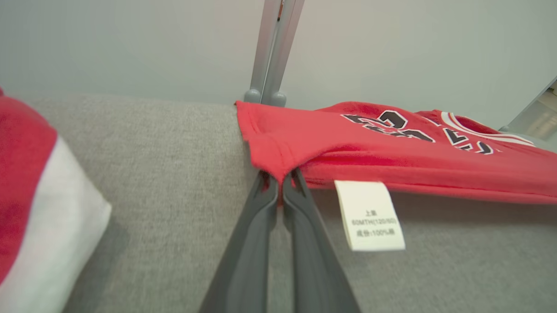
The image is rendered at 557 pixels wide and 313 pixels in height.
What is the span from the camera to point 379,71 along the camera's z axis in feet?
1.772

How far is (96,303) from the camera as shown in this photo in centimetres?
8.6

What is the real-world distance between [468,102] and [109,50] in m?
0.926

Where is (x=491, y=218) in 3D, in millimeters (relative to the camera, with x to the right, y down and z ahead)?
(180, 53, 188)

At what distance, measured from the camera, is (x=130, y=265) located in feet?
0.326

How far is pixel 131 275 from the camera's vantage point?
0.097m

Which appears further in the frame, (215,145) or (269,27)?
(269,27)

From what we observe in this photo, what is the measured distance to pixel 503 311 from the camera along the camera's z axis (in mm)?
127

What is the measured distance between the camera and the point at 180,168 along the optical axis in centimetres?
15.0

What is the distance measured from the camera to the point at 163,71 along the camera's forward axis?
0.446m

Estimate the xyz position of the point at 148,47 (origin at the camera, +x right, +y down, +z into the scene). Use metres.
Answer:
(-0.249, -0.208, 0.413)

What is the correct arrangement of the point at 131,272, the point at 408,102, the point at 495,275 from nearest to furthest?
the point at 131,272, the point at 495,275, the point at 408,102

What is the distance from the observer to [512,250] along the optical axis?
166 mm

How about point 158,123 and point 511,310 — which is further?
point 158,123

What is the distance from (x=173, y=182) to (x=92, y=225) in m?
0.066

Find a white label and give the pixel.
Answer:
[368, 215]

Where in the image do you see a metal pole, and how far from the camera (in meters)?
[278,45], 0.459 meters

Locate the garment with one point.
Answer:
[392, 146]

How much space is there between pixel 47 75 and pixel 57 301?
1.817 ft

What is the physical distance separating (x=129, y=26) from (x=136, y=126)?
332 mm
